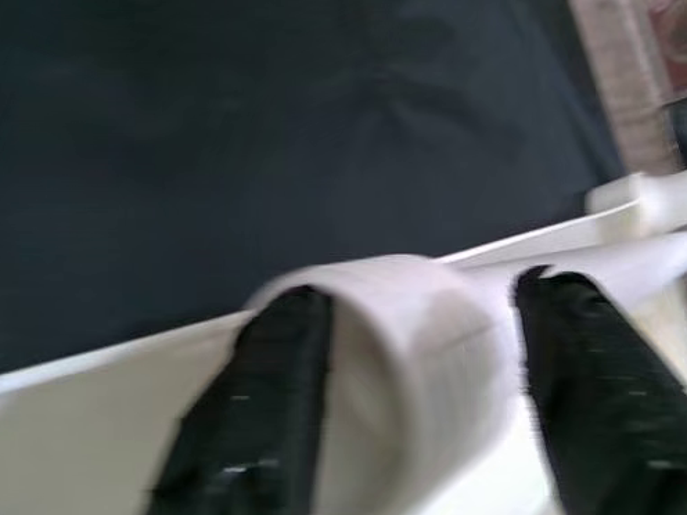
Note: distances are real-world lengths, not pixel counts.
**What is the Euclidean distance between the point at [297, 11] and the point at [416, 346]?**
17.6 centimetres

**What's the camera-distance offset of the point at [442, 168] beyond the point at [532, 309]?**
18.4 centimetres

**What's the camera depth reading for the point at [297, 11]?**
22.3 centimetres

